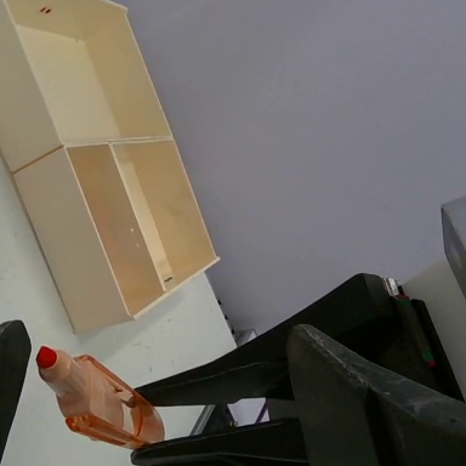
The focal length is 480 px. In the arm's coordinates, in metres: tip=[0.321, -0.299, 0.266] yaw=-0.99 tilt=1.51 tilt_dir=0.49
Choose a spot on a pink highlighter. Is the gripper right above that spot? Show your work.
Pink highlighter: pixel (102, 409)
Where the gripper would land: (79, 356)
Gap right in the image ≈ 0.016 m
Gap up in the image ≈ -0.014 m
Image right, in the arm's axes = (cos(yaw), sin(yaw)) = (cos(-0.99), sin(-0.99)) = (0.549, -0.836)
Image up, in the arm's axes = (-sin(yaw), cos(yaw)) = (0.836, 0.549)
Move = gap right × image right + gap up × image up = 0.016 × (0.549, -0.836) + (-0.014) × (0.836, 0.549) = (-0.003, -0.021) m
Goal = tip + move = (0.321, -0.299) + (-0.003, -0.021) = (0.318, -0.320) m
Length of the move = √((-0.003)² + (-0.021)²) = 0.021 m
Lined up (within 0.02 m)? 0.021 ≥ 0.02, so no
